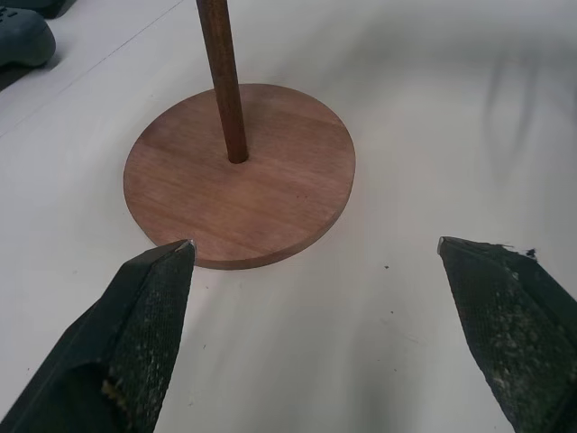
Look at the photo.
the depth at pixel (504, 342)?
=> 7.3 cm
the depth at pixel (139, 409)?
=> 6.5 cm
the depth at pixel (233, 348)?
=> 16.4 cm
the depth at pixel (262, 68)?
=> 27.9 cm
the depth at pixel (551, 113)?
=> 23.5 cm
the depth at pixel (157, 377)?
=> 7.3 cm
